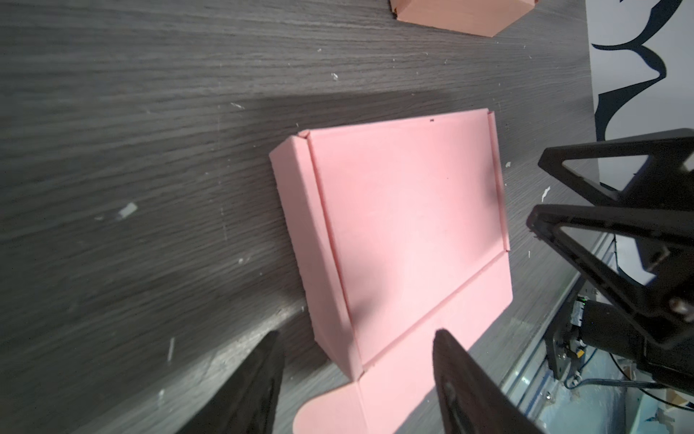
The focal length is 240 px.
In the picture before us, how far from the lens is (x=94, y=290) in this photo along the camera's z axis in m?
0.091

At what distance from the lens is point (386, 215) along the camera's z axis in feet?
0.385

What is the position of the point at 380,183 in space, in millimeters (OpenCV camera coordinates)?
(12, -11, 115)

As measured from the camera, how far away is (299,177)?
97 millimetres

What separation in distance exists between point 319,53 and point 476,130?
0.359ft

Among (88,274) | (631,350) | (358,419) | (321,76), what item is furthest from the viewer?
(631,350)

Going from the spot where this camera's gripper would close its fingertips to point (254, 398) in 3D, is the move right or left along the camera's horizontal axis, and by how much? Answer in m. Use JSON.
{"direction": "left", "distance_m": 0.029}

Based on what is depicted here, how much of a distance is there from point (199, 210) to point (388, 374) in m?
0.114

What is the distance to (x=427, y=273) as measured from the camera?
0.134 m

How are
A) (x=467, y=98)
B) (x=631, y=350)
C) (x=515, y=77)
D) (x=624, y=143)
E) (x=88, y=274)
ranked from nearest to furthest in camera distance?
(x=88, y=274) < (x=624, y=143) < (x=467, y=98) < (x=515, y=77) < (x=631, y=350)

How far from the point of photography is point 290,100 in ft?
0.436

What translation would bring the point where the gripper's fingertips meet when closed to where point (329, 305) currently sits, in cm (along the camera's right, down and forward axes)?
(-1.1, -1.0, 1.5)

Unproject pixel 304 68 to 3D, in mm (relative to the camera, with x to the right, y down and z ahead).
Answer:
(-30, -73, 138)

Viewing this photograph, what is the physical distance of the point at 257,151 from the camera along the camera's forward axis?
12.4 cm

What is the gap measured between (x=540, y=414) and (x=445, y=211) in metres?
0.340

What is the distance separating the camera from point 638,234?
11.5cm

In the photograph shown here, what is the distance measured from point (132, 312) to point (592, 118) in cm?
68.9

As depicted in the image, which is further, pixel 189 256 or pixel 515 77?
pixel 515 77

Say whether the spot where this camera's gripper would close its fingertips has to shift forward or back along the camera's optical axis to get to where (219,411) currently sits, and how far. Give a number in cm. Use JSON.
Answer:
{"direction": "back", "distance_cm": 3.5}

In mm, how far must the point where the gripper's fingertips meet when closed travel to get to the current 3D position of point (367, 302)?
21

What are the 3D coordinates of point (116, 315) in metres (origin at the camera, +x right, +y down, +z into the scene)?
(-0.093, 0.039, 0.094)

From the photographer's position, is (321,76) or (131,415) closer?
(131,415)

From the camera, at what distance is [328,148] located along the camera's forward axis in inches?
3.91

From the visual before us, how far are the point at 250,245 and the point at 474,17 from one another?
23.9 cm

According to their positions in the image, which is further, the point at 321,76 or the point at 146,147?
the point at 321,76

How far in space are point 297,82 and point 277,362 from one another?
0.127 meters

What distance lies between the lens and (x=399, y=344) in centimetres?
12.1
